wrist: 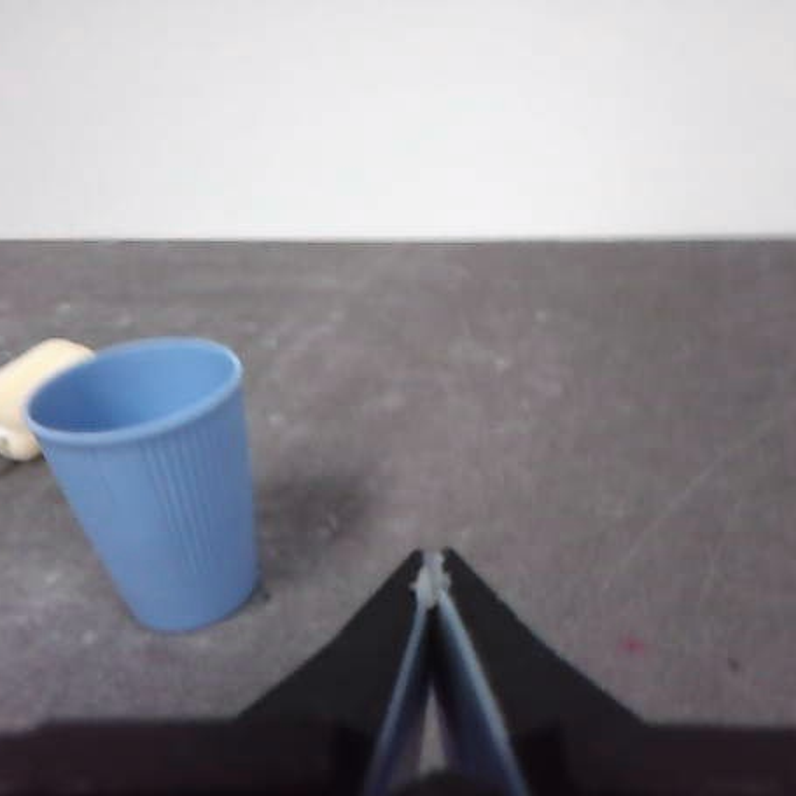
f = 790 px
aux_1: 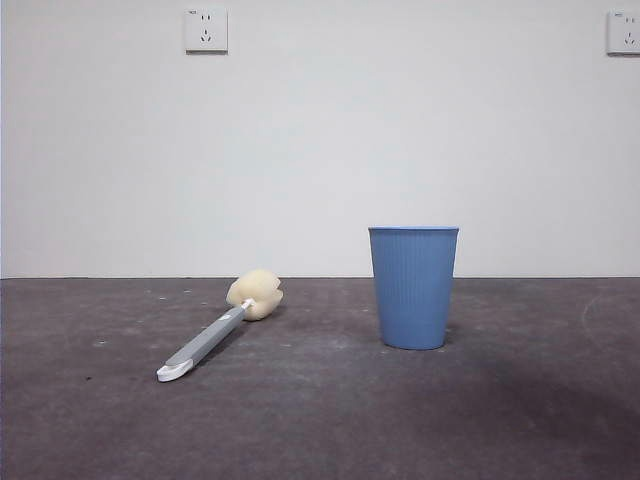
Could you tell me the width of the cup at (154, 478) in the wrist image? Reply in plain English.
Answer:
Something like 0.065 m.
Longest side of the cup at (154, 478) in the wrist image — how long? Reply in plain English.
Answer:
Looks like 0.119 m.
